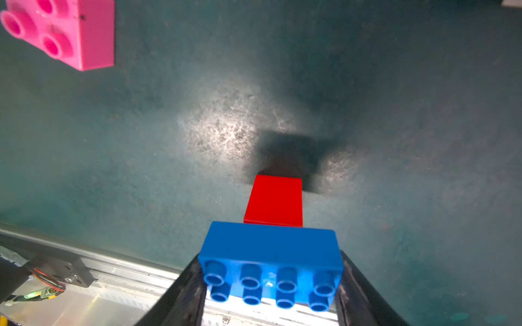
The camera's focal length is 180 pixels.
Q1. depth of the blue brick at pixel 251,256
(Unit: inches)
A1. I'd say 2.9 in.

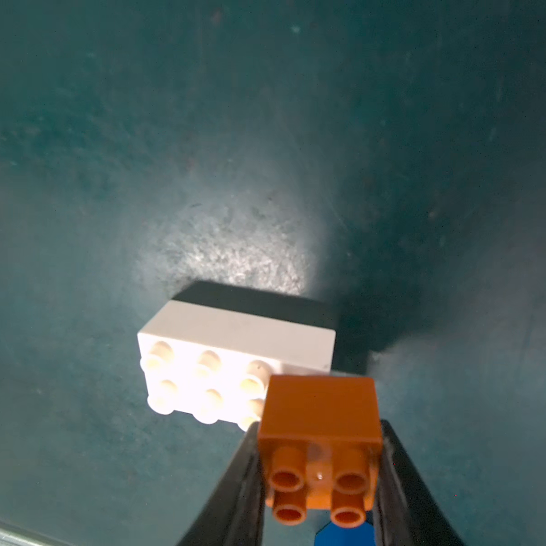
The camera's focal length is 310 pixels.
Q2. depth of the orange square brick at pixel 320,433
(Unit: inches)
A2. I'd say 3.0 in.

